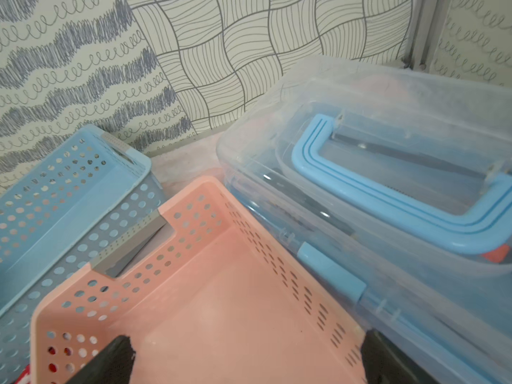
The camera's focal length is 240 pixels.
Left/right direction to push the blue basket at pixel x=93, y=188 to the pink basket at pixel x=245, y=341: right.
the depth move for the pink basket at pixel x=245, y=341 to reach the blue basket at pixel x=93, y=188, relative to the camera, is farther
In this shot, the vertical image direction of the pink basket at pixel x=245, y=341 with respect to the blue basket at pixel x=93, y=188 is down.
